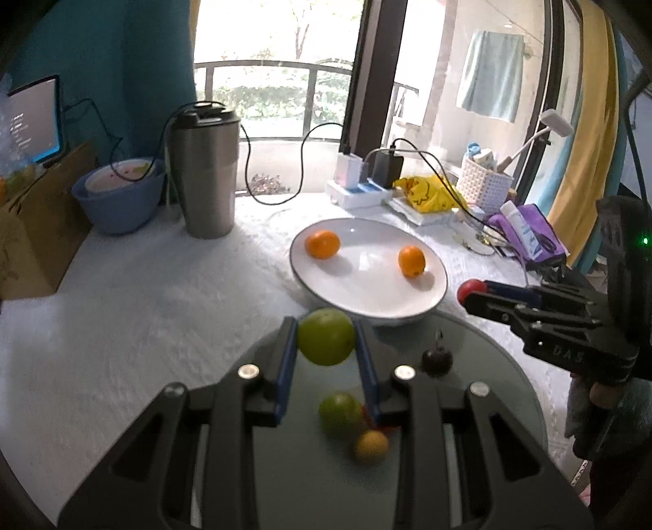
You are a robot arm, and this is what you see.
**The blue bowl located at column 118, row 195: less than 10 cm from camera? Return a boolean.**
false

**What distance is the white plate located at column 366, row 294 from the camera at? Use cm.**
25.9

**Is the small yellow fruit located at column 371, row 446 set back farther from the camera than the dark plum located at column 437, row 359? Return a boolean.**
false

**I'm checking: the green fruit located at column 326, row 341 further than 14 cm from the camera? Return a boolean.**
false

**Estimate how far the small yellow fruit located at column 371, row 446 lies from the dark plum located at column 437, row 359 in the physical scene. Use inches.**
3.7

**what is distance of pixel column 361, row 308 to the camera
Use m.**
0.241

